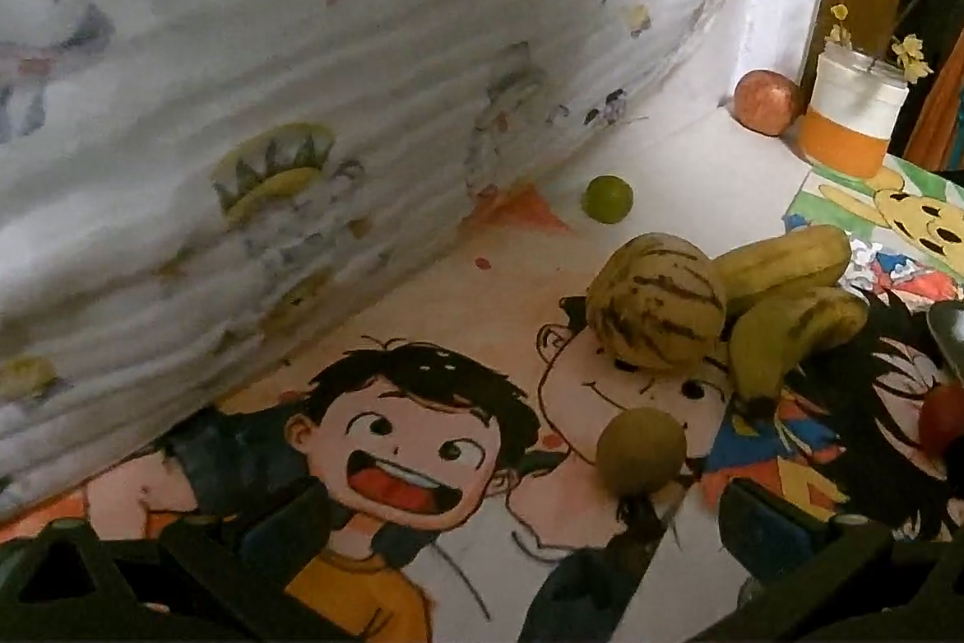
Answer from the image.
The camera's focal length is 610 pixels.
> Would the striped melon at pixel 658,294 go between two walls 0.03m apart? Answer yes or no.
No.
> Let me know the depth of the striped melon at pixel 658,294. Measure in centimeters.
Somewhere near 20.6cm.
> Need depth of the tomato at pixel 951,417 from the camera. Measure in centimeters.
Roughly 20.2cm.
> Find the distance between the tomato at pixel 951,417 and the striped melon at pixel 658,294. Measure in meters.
Estimated: 0.135m.
